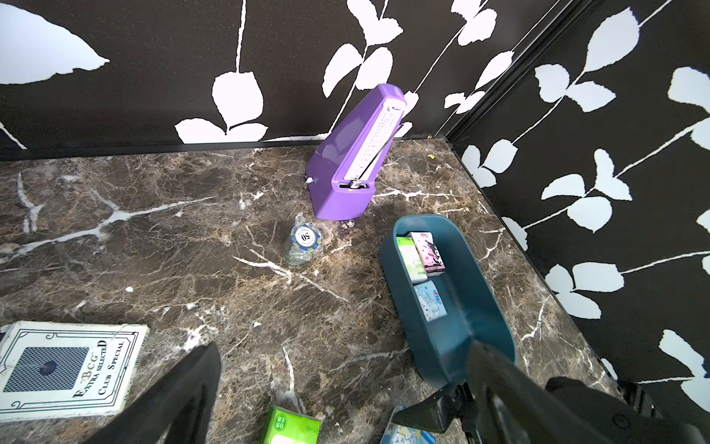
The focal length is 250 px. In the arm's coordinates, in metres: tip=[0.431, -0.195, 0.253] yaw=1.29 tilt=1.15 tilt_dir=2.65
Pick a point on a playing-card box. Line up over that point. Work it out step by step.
Playing-card box: at (67, 366)
Where the gripper would land: (256, 391)
Error right in the image ≈ -0.158 m
Error up in the image ≈ 0.014 m
Image right, in the arm's axes = (cos(yaw), sin(yaw)) = (cos(1.29), sin(1.29)) = (0.277, 0.961)
Image up, in the arm's axes = (-sin(yaw), cos(yaw)) = (-0.961, 0.277)
Move = error right × image right + error up × image up = -0.158 × (0.277, 0.961) + 0.014 × (-0.961, 0.277) = (-0.057, -0.148) m
New position = tip + move = (0.431, -0.195) + (-0.057, -0.148) = (0.374, -0.343) m
Length of the move = √((-0.057)² + (-0.148)²) = 0.159 m
Lined up already (within 0.02 m)? 0.159 ≥ 0.02, so no
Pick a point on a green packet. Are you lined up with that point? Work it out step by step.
Green packet: at (292, 427)
Where the gripper would land: (256, 391)
Error right in the image ≈ 0.035 m
Error up in the image ≈ -0.028 m
Image right, in the arm's axes = (cos(yaw), sin(yaw)) = (cos(1.29), sin(1.29)) = (0.277, 0.961)
Image up, in the arm's axes = (-sin(yaw), cos(yaw)) = (-0.961, 0.277)
Move = error right × image right + error up × image up = 0.035 × (0.277, 0.961) + (-0.028) × (-0.961, 0.277) = (0.037, 0.026) m
New position = tip + move = (0.431, -0.195) + (0.037, 0.026) = (0.468, -0.169) m
Length of the move = √(0.037² + 0.026²) = 0.045 m
Lined up (within 0.02 m)? 0.045 ≥ 0.02, so no
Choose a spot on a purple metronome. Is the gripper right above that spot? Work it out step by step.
Purple metronome: at (348, 158)
Where the gripper would land: (256, 391)
Error right in the image ≈ 0.057 m
Error up in the image ≈ 0.253 m
Image right, in the arm's axes = (cos(yaw), sin(yaw)) = (cos(1.29), sin(1.29)) = (0.277, 0.961)
Image up, in the arm's axes = (-sin(yaw), cos(yaw)) = (-0.961, 0.277)
Move = error right × image right + error up × image up = 0.057 × (0.277, 0.961) + 0.253 × (-0.961, 0.277) = (-0.227, 0.125) m
New position = tip + move = (0.431, -0.195) + (-0.227, 0.125) = (0.204, -0.070) m
Length of the move = √((-0.227)² + 0.125²) = 0.259 m
Lined up (within 0.02 m)? 0.259 ≥ 0.02, so no
